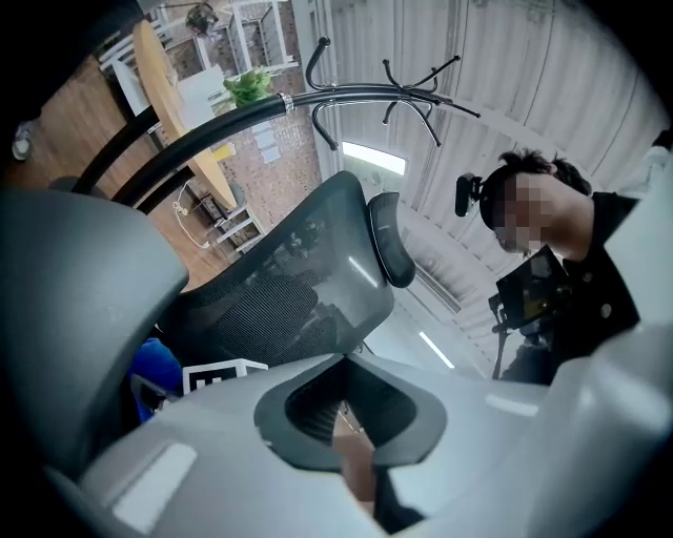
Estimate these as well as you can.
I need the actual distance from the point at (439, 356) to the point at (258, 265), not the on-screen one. 15.1 feet
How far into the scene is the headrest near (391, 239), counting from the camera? 1.6 feet
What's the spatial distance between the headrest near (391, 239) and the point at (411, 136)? 7.1 feet
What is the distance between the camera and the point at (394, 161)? 5.0 feet
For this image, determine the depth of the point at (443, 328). 9.6 feet
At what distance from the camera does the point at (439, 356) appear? 11.0 feet
